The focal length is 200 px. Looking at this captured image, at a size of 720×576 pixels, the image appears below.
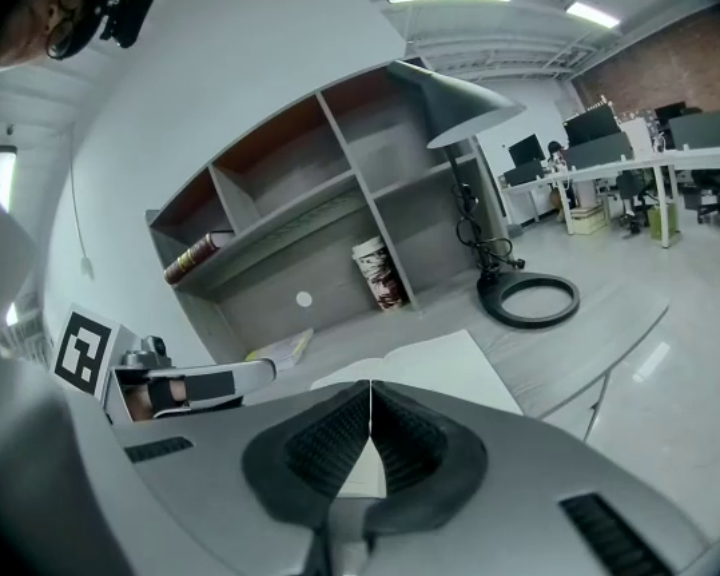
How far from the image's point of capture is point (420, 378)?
257 millimetres

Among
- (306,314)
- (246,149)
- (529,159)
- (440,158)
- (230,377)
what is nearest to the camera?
(230,377)

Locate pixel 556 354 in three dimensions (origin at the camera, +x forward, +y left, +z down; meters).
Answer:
(0.168, -0.225, 0.080)

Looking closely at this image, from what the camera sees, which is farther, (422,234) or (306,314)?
(306,314)

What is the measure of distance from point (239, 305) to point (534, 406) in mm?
760

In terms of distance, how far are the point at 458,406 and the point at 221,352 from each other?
0.718 metres

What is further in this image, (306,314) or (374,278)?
(306,314)

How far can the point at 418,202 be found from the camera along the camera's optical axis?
0.507 meters

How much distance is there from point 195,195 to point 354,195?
464 millimetres

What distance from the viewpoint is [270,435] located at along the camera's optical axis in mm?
57

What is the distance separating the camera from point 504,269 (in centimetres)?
38.9

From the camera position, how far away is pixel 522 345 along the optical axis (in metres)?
0.211

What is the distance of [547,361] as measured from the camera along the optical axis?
0.169 metres

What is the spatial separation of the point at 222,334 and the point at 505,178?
3.656 metres

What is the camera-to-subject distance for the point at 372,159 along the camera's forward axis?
1.568 feet

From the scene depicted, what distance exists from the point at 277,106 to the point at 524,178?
10.122 feet

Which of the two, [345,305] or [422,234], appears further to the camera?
[345,305]

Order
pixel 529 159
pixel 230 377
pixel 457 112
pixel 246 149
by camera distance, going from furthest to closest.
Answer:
pixel 529 159
pixel 246 149
pixel 457 112
pixel 230 377

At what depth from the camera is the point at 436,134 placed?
0.673 ft

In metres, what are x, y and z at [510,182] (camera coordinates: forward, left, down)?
(2.316, -2.221, -1.570)

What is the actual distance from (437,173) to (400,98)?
280mm

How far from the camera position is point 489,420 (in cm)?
6.1

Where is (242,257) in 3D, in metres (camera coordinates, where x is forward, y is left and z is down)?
(0.564, 0.356, -0.091)
